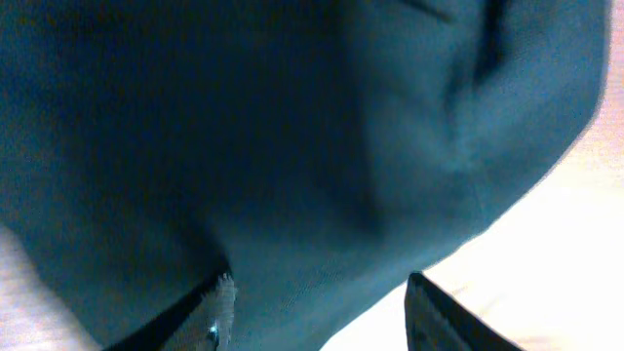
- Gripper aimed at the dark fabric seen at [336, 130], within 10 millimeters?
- No.
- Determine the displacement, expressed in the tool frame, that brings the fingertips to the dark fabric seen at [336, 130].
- Right by 11 millimeters, up by 26 millimeters, forward by 70 millimeters.
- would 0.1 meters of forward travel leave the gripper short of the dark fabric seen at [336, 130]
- No.
